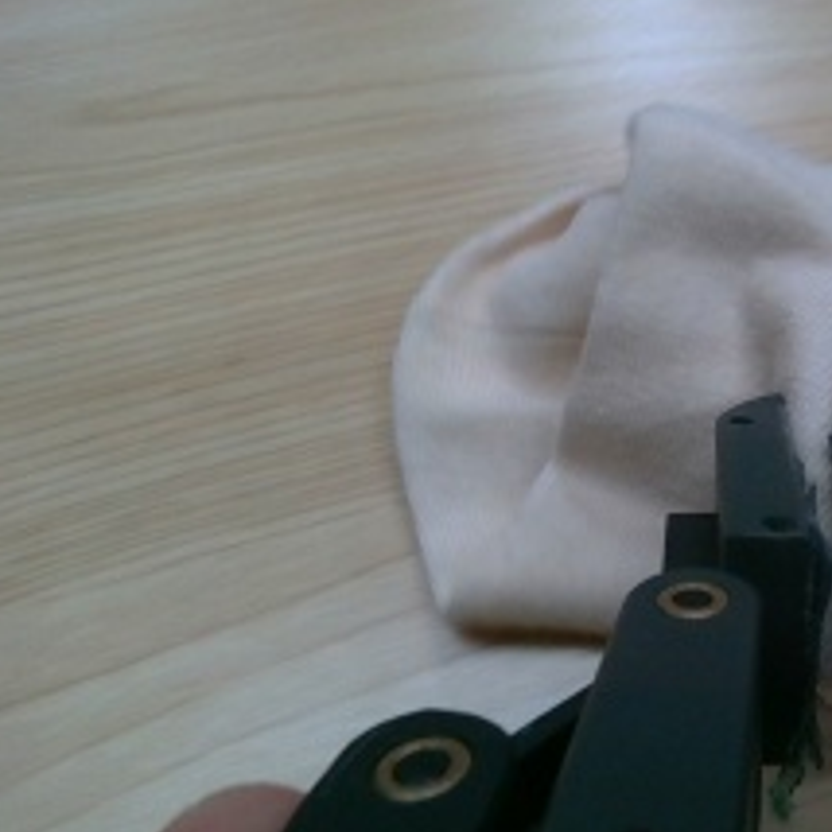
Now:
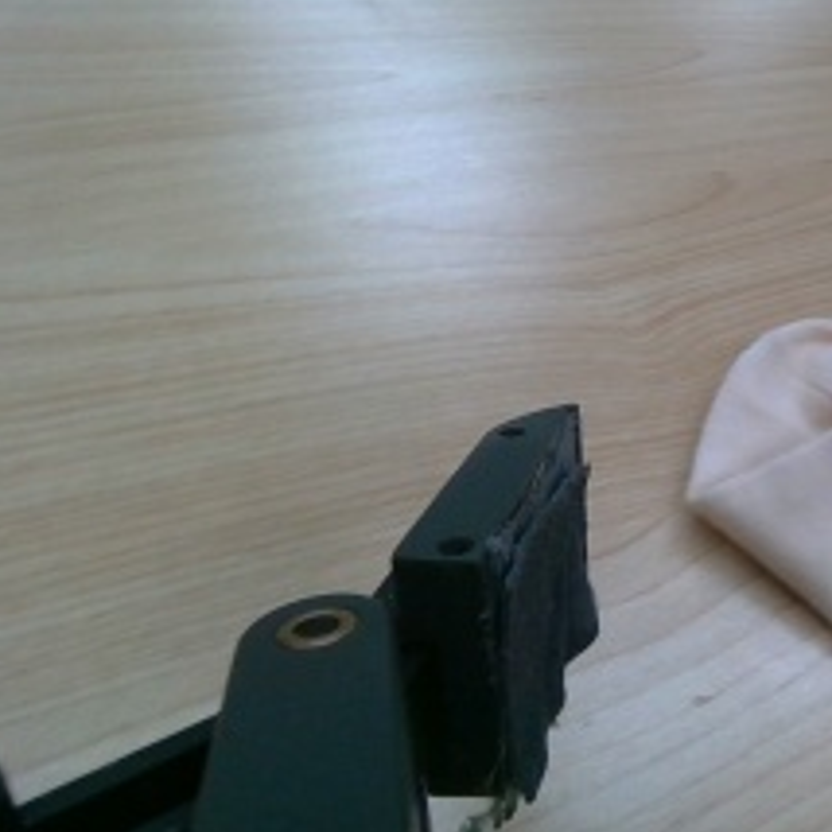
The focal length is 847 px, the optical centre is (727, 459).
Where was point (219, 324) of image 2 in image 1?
[588, 106]
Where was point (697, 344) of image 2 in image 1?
out of view
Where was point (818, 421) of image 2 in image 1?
moved
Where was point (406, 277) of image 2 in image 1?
[771, 54]
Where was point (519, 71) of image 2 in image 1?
out of view
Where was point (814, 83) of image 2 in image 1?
out of view
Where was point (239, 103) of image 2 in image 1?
out of view
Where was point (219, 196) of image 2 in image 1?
out of view
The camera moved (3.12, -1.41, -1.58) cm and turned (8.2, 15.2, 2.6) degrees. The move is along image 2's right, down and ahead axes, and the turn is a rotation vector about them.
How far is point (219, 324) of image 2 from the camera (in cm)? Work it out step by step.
In image 1: (588, 106)
Lens distortion: small
Without the rotation = (588, 106) rotated by (-8.2, -15.2, -2.6) degrees = (340, 231)
Shift in x = 340 - 219 = 121 px
Pixels from centre = 340 - 727 = -387 px
Depth = (focal length · move right - pixels from centre · move ahead) / shift = (847 · 3.12 - (-387) · (-1.58)) / 121 = (2642.64 - 611.46) / 121 = 2031.18 / 121 = 16.8 cm
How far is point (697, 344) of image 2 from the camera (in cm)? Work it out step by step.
In image 1: out of view, so can't triangulate
Depth by eye ≈ 19.2 cm
